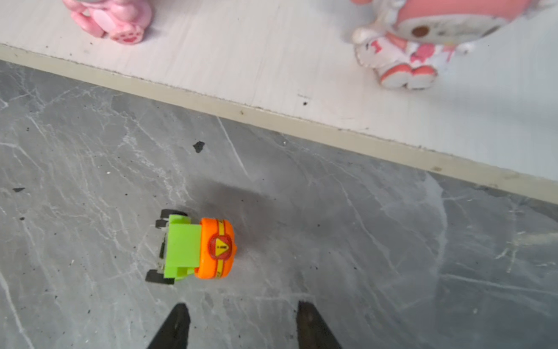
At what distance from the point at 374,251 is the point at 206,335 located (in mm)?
100

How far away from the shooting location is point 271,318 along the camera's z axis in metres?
0.156

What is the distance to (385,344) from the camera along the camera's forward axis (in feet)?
0.513

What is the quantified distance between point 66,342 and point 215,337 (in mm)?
80

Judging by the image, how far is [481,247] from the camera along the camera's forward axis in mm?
173

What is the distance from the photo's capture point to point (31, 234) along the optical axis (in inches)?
6.27

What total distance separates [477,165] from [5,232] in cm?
24.8

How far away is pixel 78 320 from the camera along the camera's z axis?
0.149m

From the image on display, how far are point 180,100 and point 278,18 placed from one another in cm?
5.9

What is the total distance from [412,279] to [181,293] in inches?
4.89

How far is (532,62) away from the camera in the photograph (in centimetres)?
12.8

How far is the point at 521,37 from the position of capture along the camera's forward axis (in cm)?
13.2

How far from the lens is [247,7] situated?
13.2 cm

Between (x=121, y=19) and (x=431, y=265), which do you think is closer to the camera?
(x=121, y=19)

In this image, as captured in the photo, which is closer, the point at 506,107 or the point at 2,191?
the point at 506,107

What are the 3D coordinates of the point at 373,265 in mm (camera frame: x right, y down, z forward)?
(50, 46, 167)

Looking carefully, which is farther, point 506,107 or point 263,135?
point 263,135

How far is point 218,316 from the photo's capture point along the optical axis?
154 millimetres

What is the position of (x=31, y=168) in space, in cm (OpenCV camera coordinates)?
(-16.4, -0.4, 17.0)

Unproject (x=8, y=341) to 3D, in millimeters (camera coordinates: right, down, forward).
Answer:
(-147, 85, 144)

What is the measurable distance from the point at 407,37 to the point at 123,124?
17.2 centimetres
